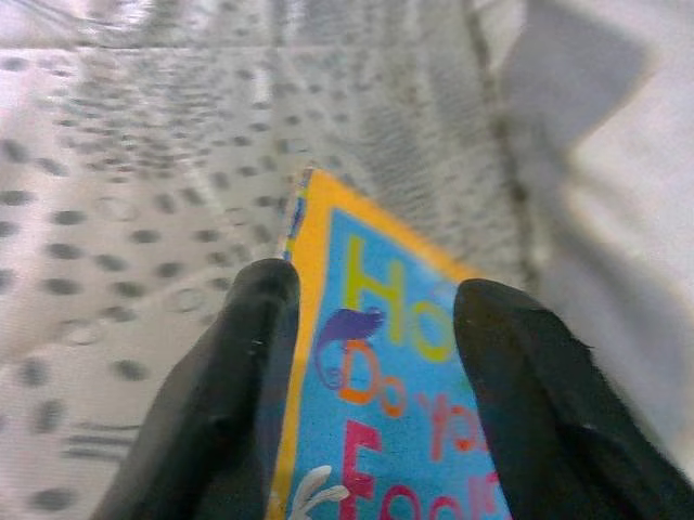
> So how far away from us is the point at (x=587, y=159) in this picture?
The point at (x=587, y=159) sits about 0.303 m away.
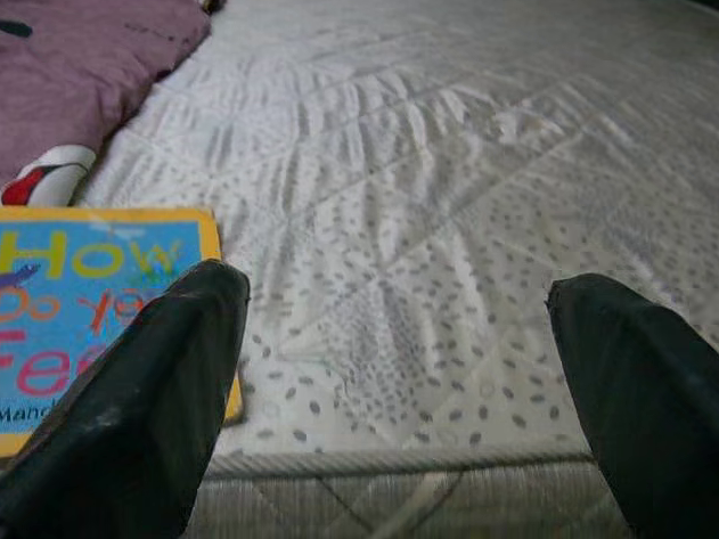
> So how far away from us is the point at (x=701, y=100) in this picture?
The point at (x=701, y=100) sits about 0.686 m away.
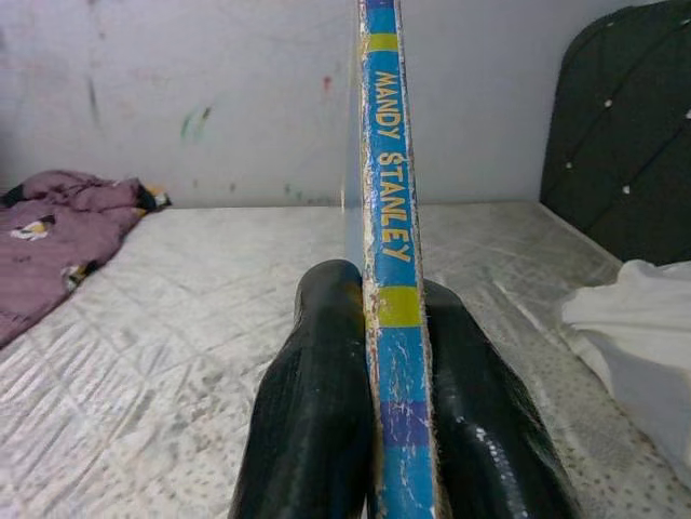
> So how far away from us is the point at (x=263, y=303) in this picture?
The point at (x=263, y=303) sits about 0.892 m away.
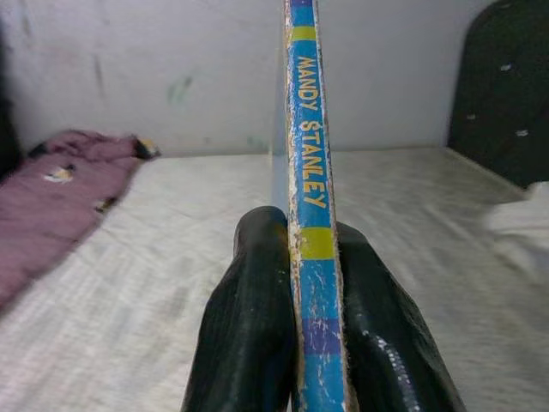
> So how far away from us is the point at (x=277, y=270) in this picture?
The point at (x=277, y=270) sits about 0.065 m away.
